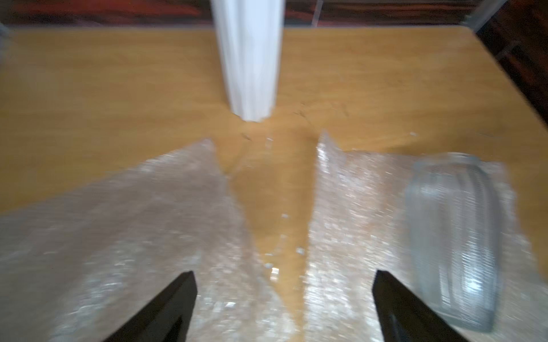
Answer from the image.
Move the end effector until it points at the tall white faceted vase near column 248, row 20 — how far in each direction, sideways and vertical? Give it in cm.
Shift it 2.8 centimeters left and 12.7 centimeters up.

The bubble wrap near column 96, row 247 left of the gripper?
yes

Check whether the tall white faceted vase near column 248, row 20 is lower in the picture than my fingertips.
No.

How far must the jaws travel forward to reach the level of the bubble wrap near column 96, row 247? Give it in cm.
The bubble wrap near column 96, row 247: 11.8 centimeters.

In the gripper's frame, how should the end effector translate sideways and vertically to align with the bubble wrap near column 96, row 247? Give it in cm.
Shift 23.6 centimeters left and 10.7 centimeters down.

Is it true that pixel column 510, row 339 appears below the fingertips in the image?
Yes.

